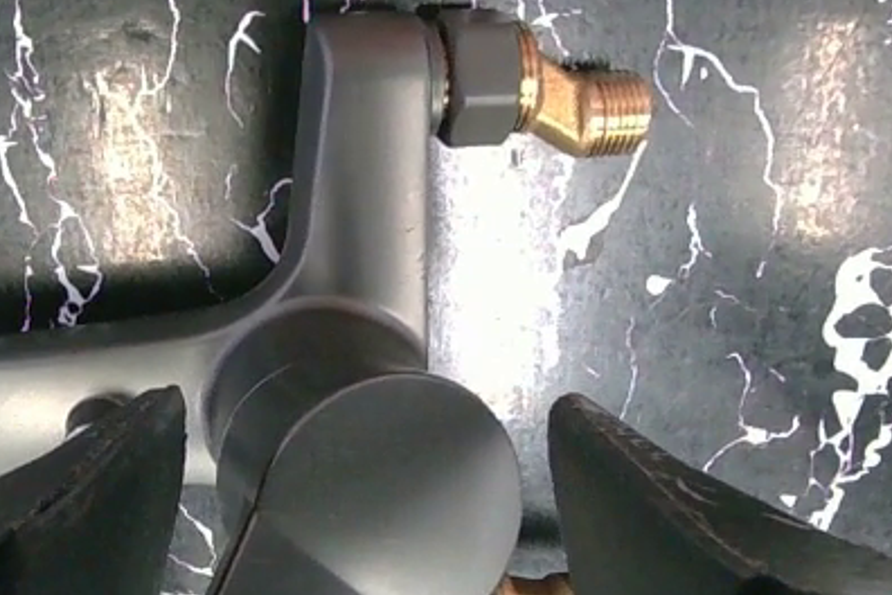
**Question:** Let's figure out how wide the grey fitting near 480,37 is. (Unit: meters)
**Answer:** 0.016 m.

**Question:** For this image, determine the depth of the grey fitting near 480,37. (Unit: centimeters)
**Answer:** 18.6 cm.

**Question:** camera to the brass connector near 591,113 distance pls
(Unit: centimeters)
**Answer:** 19.8 cm.

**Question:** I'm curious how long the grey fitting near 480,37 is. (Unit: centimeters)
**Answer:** 2.8 cm.

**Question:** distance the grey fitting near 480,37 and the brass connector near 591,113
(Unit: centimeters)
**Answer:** 3.2 cm.

